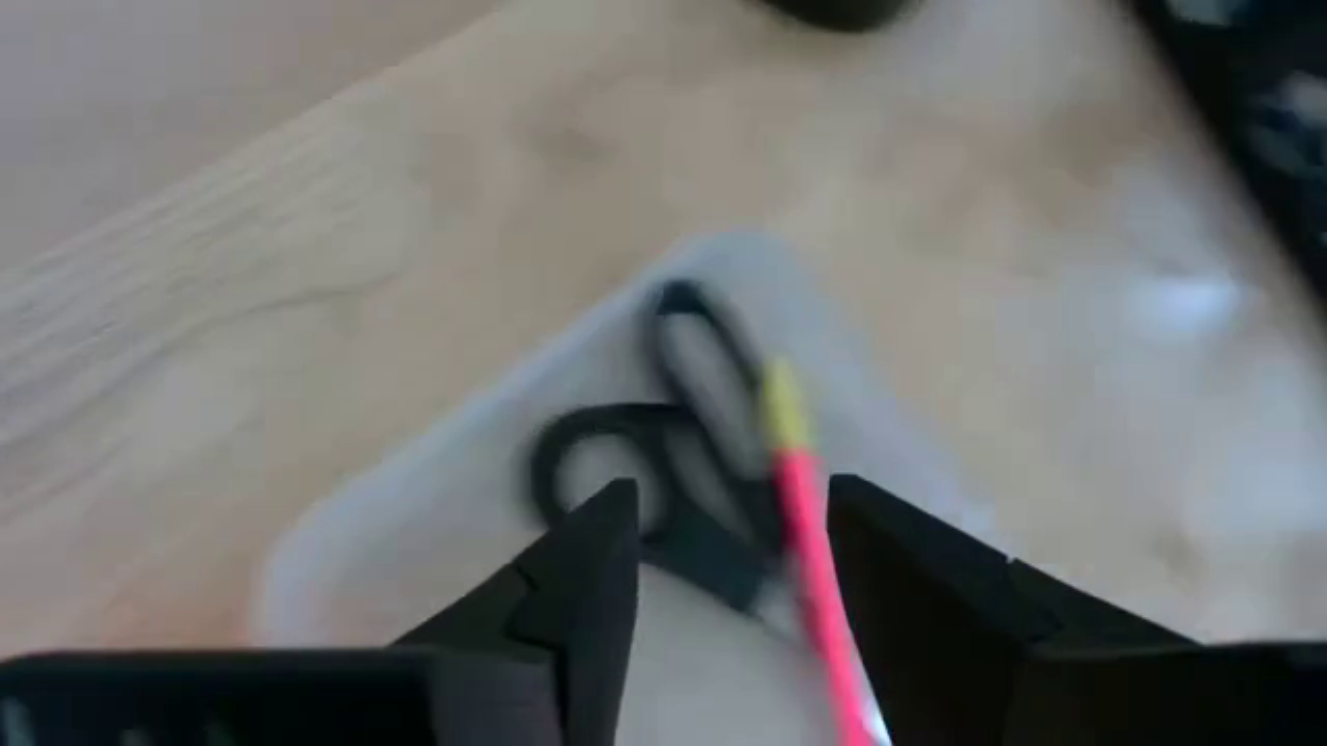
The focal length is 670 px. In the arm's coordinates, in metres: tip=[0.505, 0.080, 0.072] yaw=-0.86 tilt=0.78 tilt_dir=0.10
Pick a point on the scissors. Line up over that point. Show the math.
Scissors: pixel (672, 467)
Spot straight below the gripper: (576, 519)
Gap right in the image ≈ 0.021 m
Gap up in the image ≈ 0.014 m
Image right, in the arm's axes = (cos(yaw), sin(yaw)) = (cos(-0.86), sin(-0.86)) = (0.652, -0.758)
Image up, in the arm's axes = (-sin(yaw), cos(yaw)) = (0.758, 0.652)
Move = gap right × image right + gap up × image up = 0.021 × (0.652, -0.758) + 0.014 × (0.758, 0.652) = (0.024, -0.007) m
Goal = tip + move = (0.505, 0.080) + (0.024, -0.007) = (0.529, 0.073) m
Length of the move = √(0.024² + (-0.007)²) = 0.025 m
Lined up before the move (within 0.02 m)? 0.025 ≥ 0.02, so no
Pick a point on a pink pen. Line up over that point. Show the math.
Pink pen: pixel (815, 570)
Spot straight below the gripper: (576, 519)
Gap right in the image ≈ 0.062 m
Gap up in the image ≈ -0.012 m
Image right, in the arm's axes = (cos(yaw), sin(yaw)) = (cos(-0.86), sin(-0.86)) = (0.652, -0.758)
Image up, in the arm's axes = (-sin(yaw), cos(yaw)) = (0.758, 0.652)
Move = gap right × image right + gap up × image up = 0.062 × (0.652, -0.758) + (-0.012) × (0.758, 0.652) = (0.031, -0.055) m
Goal = tip + move = (0.505, 0.080) + (0.031, -0.055) = (0.536, 0.025) m
Length of the move = √(0.031² + (-0.055)²) = 0.063 m
Lined up before the move (within 0.02 m)? 0.063 ≥ 0.02, so no
